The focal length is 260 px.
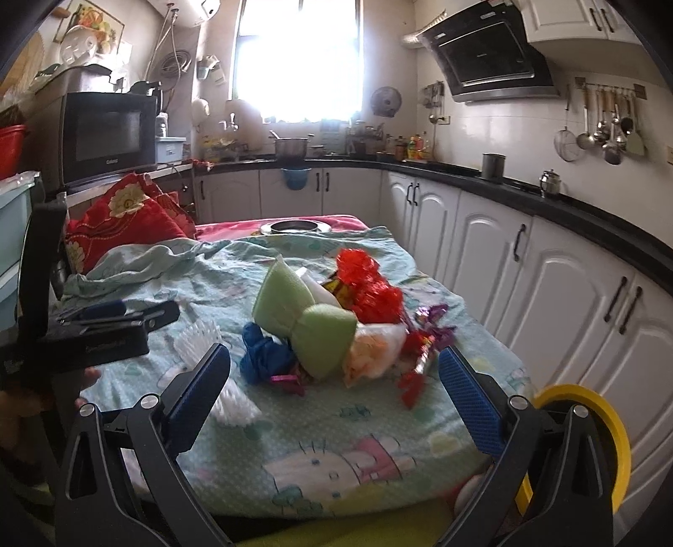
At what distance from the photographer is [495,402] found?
0.221ft

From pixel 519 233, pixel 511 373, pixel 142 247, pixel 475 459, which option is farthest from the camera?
pixel 519 233

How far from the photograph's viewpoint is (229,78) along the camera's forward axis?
5.077ft

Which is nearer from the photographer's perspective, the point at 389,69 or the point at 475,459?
the point at 475,459

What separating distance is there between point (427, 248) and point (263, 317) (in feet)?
3.778

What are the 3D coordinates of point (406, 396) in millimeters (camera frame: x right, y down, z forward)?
(72, 119, 232)

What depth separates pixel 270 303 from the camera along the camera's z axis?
0.279 m

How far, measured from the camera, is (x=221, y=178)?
1459 millimetres

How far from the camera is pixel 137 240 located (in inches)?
18.09

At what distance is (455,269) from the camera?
105.5 cm

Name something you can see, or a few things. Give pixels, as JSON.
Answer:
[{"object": "yellow-rimmed bin", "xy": [608, 442]}]

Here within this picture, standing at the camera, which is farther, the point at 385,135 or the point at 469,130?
the point at 385,135

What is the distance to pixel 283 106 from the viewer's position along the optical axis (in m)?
1.797

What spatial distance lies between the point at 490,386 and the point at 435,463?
0.166 metres

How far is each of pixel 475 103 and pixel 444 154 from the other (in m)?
0.530

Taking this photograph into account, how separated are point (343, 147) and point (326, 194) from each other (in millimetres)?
666

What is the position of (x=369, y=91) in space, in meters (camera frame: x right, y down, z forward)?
(0.304, -1.628, 1.830)

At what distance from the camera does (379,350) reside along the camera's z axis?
0.245m
